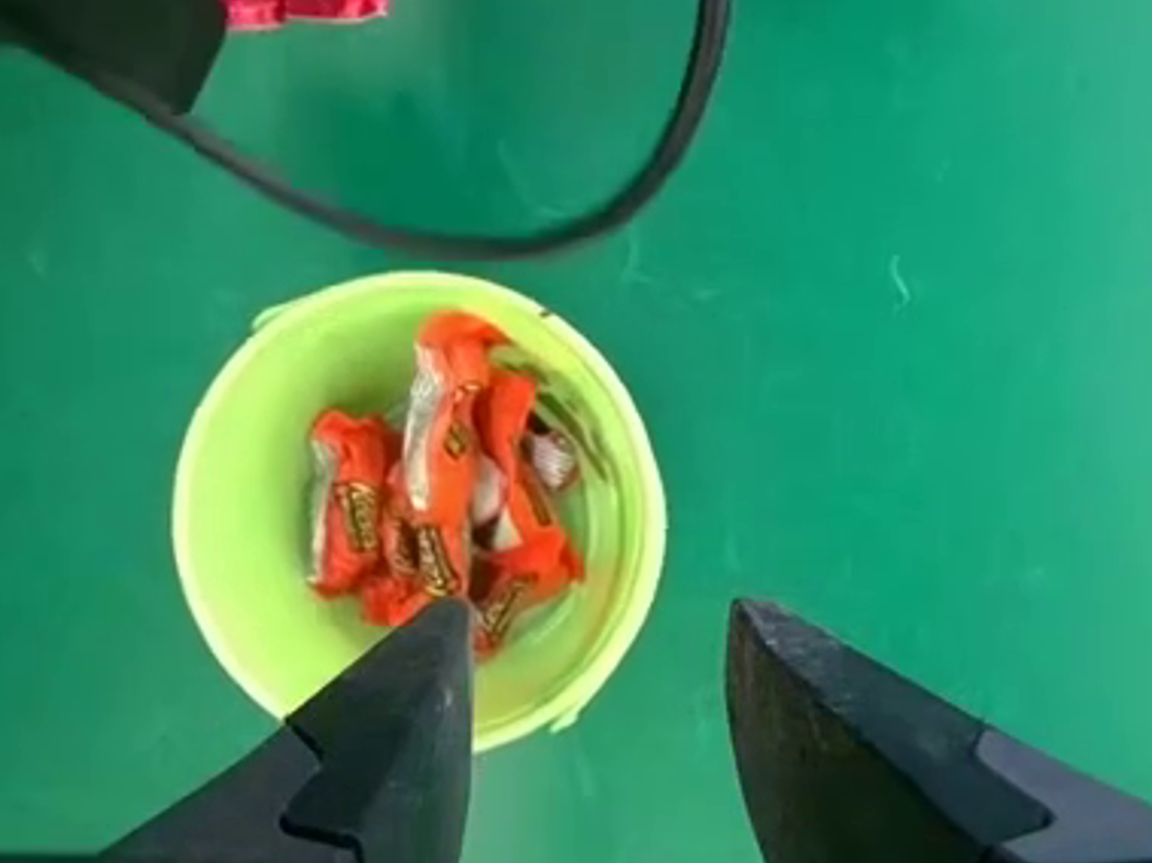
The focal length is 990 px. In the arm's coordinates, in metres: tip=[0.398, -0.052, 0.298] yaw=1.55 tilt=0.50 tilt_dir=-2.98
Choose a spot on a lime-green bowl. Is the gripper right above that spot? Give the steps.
Lime-green bowl: at (414, 508)
Spot straight below the gripper: (625, 635)
Error right in the image ≈ -0.073 m
Error up in the image ≈ 0.042 m
Image right, in the arm's axes = (cos(yaw), sin(yaw)) = (cos(1.55), sin(1.55)) = (0.021, 1.000)
Image up, in the arm's axes = (-sin(yaw), cos(yaw)) = (-1.000, 0.021)
Move = error right × image right + error up × image up = -0.073 × (0.021, 1.000) + 0.042 × (-1.000, 0.021) = (-0.044, -0.072) m
Goal = tip + move = (0.398, -0.052) + (-0.044, -0.072) = (0.354, -0.124) m
Distance to move = √((-0.044)² + (-0.072)²) = 0.084 m
Lined up (within 0.02 m)? 0.084 ≥ 0.02, so no
